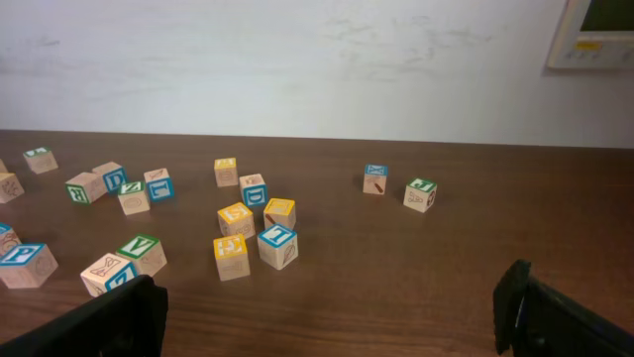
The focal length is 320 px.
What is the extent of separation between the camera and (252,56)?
0.565 metres

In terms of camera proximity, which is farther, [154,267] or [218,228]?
[218,228]

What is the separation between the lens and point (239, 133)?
64.0 centimetres

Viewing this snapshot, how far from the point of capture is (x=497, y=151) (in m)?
0.579

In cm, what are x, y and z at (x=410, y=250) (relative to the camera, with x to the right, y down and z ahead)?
(10.7, 8.1, 35.7)

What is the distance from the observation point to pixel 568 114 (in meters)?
0.571

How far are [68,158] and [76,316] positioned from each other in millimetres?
626

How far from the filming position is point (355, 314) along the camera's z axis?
0.286 meters

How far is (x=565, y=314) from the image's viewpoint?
0.222ft

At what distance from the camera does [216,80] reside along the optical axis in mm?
591

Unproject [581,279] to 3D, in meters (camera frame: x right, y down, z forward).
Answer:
(0.268, 0.102, 0.319)

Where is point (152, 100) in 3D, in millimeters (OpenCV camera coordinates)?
(-315, -149, 621)

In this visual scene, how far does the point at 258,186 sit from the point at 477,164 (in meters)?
0.368

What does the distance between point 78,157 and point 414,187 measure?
56.6 centimetres

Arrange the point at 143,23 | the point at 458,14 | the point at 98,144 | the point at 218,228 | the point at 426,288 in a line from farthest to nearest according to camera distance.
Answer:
the point at 98,144, the point at 143,23, the point at 458,14, the point at 218,228, the point at 426,288

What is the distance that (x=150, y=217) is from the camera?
0.409 meters

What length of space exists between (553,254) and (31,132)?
928 mm

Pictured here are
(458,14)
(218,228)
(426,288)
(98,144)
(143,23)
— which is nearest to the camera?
(426,288)

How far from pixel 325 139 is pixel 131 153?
0.356 m

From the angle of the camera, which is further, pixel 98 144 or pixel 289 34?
pixel 98 144

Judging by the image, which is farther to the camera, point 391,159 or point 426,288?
point 391,159

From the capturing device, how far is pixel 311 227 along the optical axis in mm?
392

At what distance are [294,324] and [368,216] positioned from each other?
176 mm
